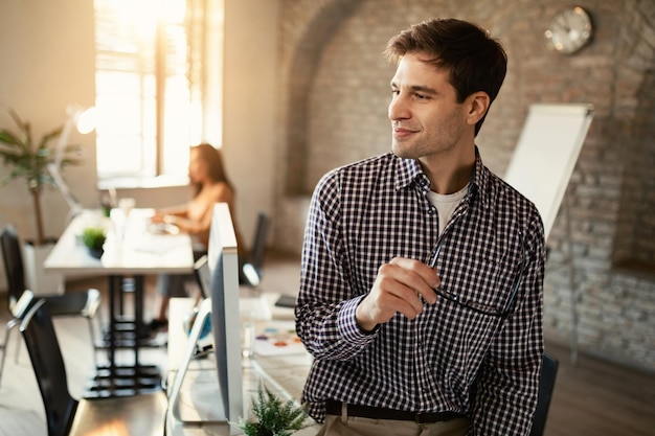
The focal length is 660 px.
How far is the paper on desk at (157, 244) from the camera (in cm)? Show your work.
Edges: (135, 242), (190, 245)
Physical size ~ 33.0 cm
Apparent size = sqrt((190 - 135)**2 + (245 - 242)**2) = 55 px
Depth = focal length * physical size / apparent size = 660 * 33.0 / 55 = 396.0 cm
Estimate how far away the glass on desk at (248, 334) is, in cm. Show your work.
Edges: (247, 311), (249, 357)
Physical size ~ 16.2 cm
Apparent size = sqrt((249 - 247)**2 + (357 - 311)**2) = 46 px
Depth = focal length * physical size / apparent size = 660 * 16.2 / 46 = 232.4 cm
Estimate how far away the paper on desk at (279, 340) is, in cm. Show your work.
Edges: (253, 349), (304, 346)
Physical size ~ 18.0 cm
Apparent size = sqrt((304 - 253)**2 + (349 - 346)**2) = 51 px
Depth = focal length * physical size / apparent size = 660 * 18.0 / 51 = 232.9 cm
